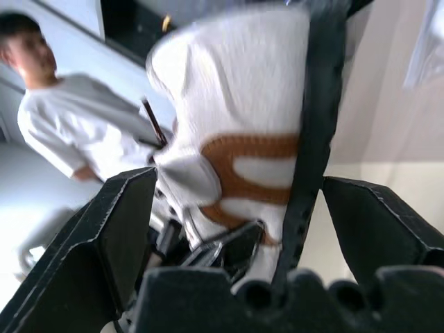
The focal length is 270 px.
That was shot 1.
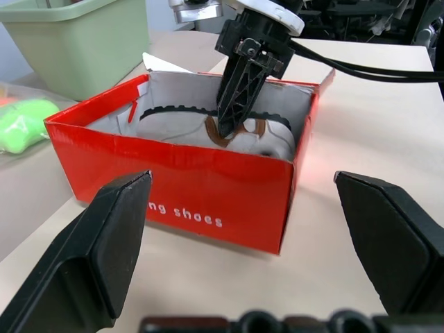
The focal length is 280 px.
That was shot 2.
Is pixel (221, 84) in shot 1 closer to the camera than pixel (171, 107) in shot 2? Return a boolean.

true

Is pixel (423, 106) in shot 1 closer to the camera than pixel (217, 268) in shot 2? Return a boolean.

false

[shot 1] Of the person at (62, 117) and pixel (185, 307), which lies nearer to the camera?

pixel (185, 307)

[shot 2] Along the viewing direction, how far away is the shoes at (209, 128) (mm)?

242

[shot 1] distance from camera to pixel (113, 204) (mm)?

67

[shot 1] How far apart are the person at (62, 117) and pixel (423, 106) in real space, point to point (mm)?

1022

